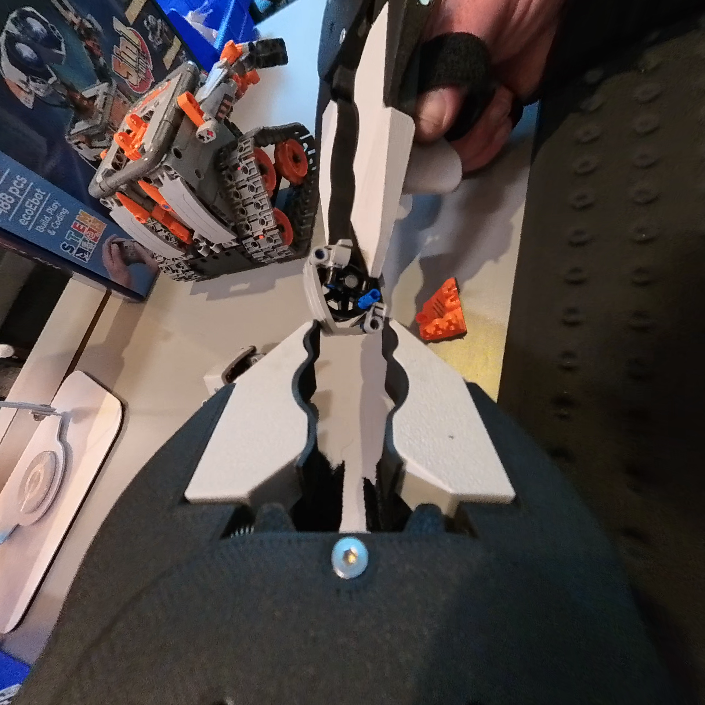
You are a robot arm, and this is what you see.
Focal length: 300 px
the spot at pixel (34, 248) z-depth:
27.6 centimeters.
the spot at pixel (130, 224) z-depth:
23.5 centimeters.
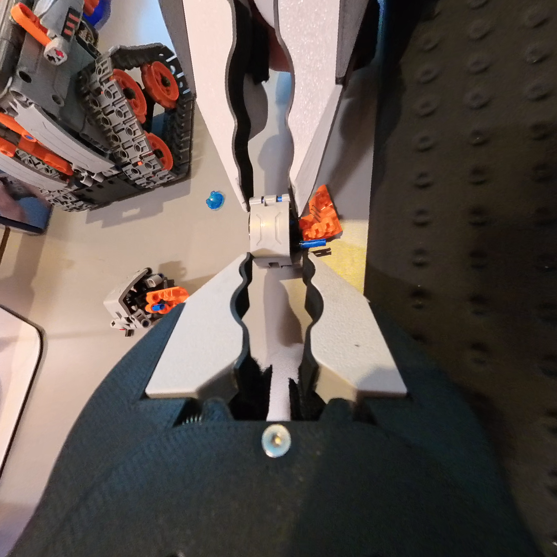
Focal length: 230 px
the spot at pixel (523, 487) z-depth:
9.1 centimeters.
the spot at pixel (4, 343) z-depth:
28.9 centimeters.
